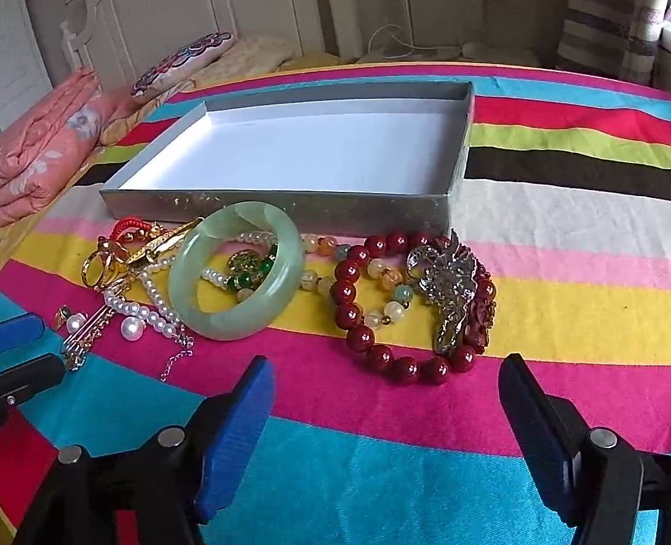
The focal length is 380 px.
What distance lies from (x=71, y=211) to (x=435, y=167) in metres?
0.39

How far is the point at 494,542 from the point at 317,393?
0.09 m

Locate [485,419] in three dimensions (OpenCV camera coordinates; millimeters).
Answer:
(56, 57, 129)

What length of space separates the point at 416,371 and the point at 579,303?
85mm

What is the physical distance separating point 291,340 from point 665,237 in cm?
22.0

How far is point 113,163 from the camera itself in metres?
0.41

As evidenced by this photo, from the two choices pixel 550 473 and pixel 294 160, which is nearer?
pixel 550 473

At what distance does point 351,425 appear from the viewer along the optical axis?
14.1 cm

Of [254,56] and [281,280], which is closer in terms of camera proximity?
[281,280]

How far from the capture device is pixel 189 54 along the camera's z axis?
92.2cm

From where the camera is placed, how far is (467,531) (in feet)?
0.34

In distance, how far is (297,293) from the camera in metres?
0.19

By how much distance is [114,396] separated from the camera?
0.571 ft

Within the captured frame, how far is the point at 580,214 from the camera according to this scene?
0.620ft

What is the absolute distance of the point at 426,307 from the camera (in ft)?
0.56

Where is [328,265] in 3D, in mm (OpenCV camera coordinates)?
(-4, -4, 202)

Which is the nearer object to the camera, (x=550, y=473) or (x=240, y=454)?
(x=550, y=473)

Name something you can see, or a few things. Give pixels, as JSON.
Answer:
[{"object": "red bead bracelet", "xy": [381, 352]}, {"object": "jade bangle", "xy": [235, 273]}]
